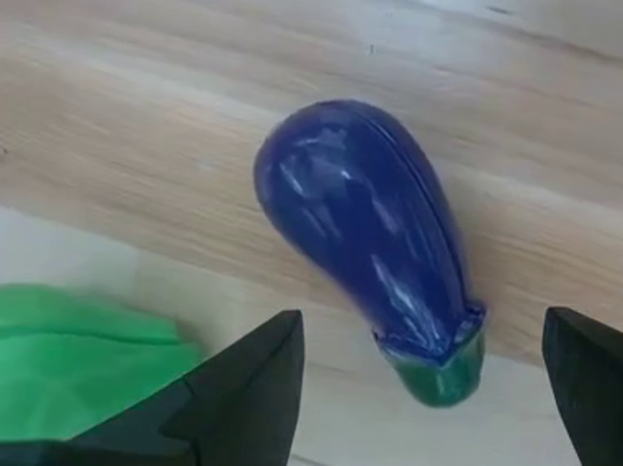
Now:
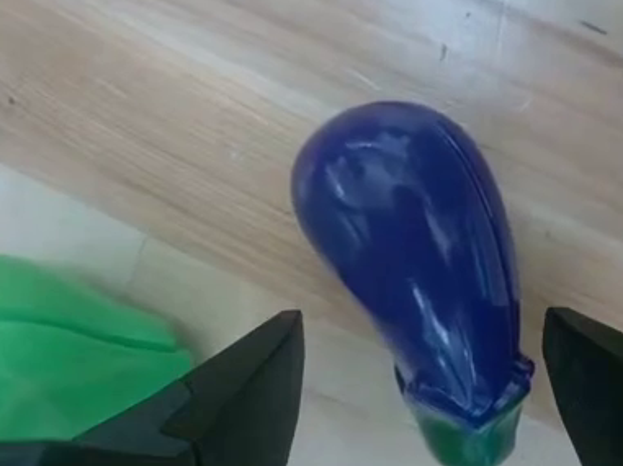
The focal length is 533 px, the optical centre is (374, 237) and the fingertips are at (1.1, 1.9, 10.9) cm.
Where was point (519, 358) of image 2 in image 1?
[470, 302]
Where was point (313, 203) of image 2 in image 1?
[275, 198]
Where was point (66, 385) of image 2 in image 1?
[89, 381]
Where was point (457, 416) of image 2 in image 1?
[424, 357]
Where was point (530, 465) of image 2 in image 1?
[498, 396]
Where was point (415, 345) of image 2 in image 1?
[384, 310]
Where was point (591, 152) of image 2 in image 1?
[513, 118]
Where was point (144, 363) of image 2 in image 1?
[155, 357]
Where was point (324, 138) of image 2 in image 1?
[275, 140]
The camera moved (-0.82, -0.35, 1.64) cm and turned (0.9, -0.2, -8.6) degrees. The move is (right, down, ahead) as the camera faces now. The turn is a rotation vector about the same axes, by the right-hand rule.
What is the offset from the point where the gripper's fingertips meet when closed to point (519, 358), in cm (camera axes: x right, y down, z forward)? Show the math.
In image 1: (470, 302)
Lens distortion: small
With the camera's turn undone = (470, 302) rotated by (-0.9, 0.2, 8.6) degrees = (461, 324)
Parallax in x = 461 − 519 = -58 px
Pixels from centre = 461 − 374 = 87 px
Depth = (focal length × move right − pixels from centre × move ahead) ÷ parallax = (533 × (-0.82) − 87 × 1.64) ÷ (-58) = (-437.06 − 142.68) ÷ (-58) = -579.74 ÷ (-58) = 10.0 cm
Right of the camera = (x − centre x) × depth ÷ focal length = (519 − 374) × 10.0 ÷ 533 = 2.7 cm
Down from the camera = (y − centre y) × depth ÷ focal length = (358 − 237) × 10.0 ÷ 533 = 2.3 cm
Offset = (right, down, depth) − fingertips = (2.7, 2.3, 10.0) − (1.1, 1.9, 10.9) = (1.6, 0.4, -0.9) cm
Is that point where the fingertips would close? yes
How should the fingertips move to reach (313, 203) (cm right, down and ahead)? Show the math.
In image 1: (275, 198)
Lens distortion: small
With the camera's turn undone = (275, 198) rotated by (-0.9, 0.2, 8.6) degrees = (283, 192)
Parallax in x = 283 − 313 = -30 px
Pixels from centre = 283 − 374 = -91 px
Depth = (focal length × move right − pixels from centre × move ahead) ÷ parallax = (533 × (-0.82) − (-91) × 1.64) ÷ (-30) = (-437.06 − (-149.24)) ÷ (-30) = -287.82 ÷ (-30) = 9.6 cm
Right of the camera = (x − centre x) × depth ÷ focal length = (313 − 374) × 9.6 ÷ 533 = -1.1 cm
Down from the camera = (y − centre y) × depth ÷ focal length = (203 − 237) × 9.6 ÷ 533 = -0.6 cm
Offset = (right, down, depth) − fingertips = (-1.1, -0.6, 9.6) − (1.1, 1.9, 10.9) = (-2.2, -2.5, -1.3) cm
Is that point where the fingertips would close? no
